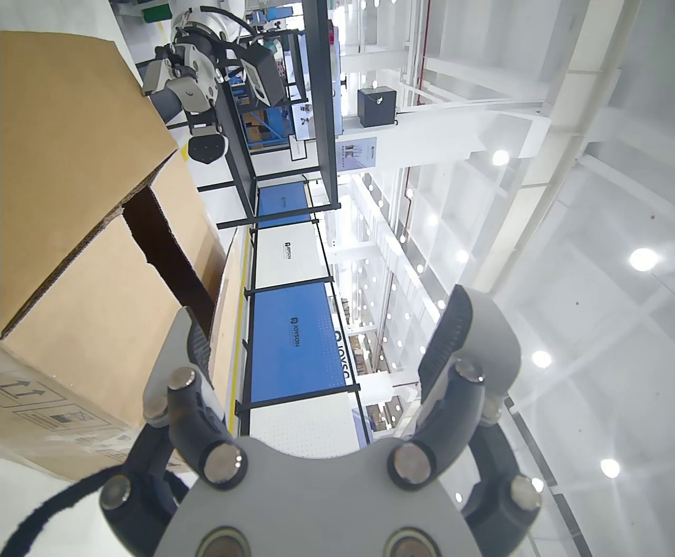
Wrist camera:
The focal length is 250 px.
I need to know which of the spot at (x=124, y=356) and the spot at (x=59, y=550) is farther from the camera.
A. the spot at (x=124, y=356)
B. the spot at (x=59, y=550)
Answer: B
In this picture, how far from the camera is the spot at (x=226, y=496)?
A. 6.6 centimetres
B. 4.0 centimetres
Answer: A
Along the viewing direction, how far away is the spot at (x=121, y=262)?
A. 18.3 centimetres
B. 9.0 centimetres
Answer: A
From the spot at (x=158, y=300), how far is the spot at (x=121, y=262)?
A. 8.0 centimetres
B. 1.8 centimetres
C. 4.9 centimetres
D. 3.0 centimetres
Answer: C
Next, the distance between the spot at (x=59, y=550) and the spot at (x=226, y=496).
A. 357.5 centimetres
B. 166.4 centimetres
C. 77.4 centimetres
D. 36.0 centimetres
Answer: D
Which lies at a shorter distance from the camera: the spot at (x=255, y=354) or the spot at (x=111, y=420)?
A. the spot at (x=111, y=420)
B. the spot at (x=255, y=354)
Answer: A
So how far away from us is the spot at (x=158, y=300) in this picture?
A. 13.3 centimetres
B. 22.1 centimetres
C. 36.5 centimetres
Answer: B
